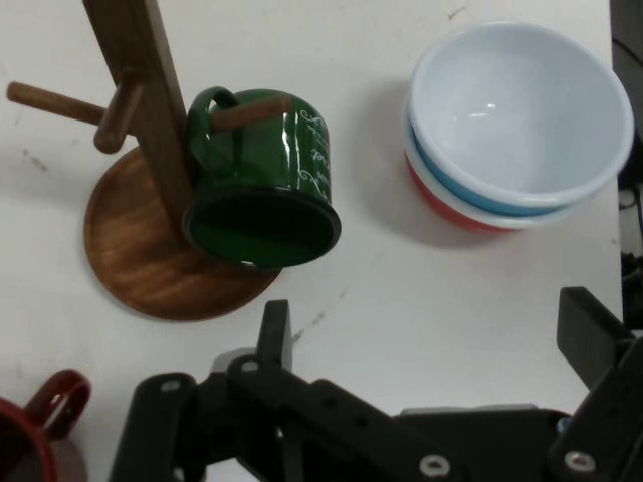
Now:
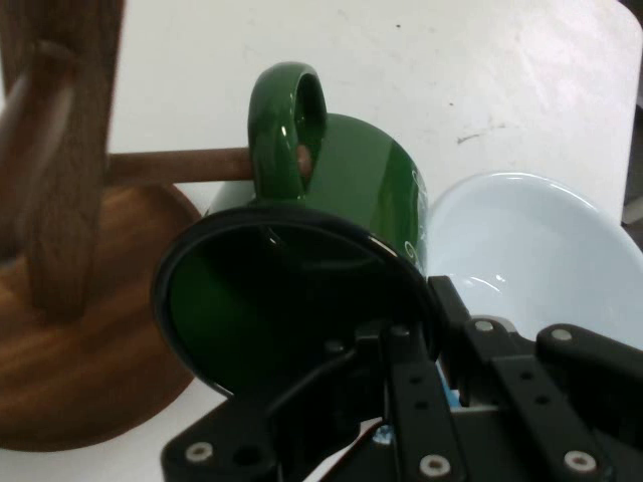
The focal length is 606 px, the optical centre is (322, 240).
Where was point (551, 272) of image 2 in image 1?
[530, 89]
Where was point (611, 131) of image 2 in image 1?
out of view
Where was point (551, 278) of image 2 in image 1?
[531, 93]
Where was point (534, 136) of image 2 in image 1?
out of view
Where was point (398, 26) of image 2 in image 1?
out of view
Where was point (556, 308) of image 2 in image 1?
[542, 114]
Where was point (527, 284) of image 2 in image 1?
[516, 104]
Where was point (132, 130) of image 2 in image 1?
hidden
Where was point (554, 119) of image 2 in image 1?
out of view
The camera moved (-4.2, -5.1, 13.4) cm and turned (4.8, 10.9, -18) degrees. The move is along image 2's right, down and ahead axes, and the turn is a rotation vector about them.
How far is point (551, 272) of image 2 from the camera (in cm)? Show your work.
Same point in image 1: (530, 89)
Lens distortion: small
With the camera's turn undone = (530, 89) rotated by (-4.8, -10.9, 18) degrees = (433, 197)
Disparity in x = 433 - 551 = -118 px
Pixels from centre = 433 - 322 = 111 px
Depth = (focal length × move right - pixels from centre × move ahead) / disparity = (606 × (-4.2) - 111 × 13.4) / (-118) = (-2545.2 - 1487.4) / (-118) = -4032.6 / (-118) = 34.2 cm
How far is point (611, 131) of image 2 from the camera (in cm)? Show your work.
Same point in image 1: out of view, so can't triangulate
Depth ≈ 51.5 cm
